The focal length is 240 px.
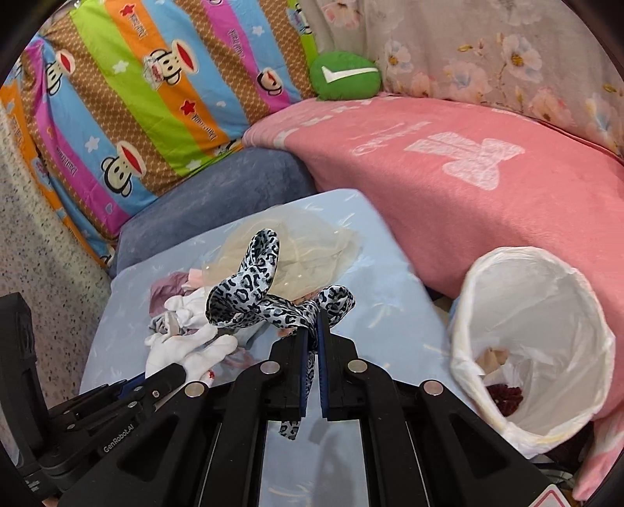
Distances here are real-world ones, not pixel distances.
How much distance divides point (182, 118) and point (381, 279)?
0.940 m

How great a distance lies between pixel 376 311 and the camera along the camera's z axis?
0.865 feet

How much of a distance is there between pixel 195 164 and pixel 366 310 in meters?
0.957

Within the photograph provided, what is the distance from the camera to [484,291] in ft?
0.887

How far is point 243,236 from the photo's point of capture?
29.6 cm

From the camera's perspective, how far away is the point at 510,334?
31.5cm

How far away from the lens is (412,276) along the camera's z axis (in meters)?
0.285

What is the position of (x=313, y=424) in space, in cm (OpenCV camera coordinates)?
(0.0, 15.3, 19.2)

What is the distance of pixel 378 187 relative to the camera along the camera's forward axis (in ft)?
1.515

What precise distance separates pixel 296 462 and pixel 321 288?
0.203 m

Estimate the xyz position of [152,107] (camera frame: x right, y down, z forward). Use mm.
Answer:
(-602, -582, 612)

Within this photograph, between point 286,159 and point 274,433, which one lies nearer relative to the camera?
point 274,433

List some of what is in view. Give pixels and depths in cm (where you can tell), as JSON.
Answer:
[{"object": "leopard ribbon", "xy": [250, 289], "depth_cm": 12.2}, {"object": "lined bin", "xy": [538, 312]}]

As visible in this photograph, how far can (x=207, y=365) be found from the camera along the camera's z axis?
0.173 meters

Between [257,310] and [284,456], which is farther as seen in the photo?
[284,456]

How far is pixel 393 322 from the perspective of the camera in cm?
24.8

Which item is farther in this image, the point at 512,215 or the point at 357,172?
the point at 357,172

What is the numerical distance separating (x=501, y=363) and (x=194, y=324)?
51.4cm
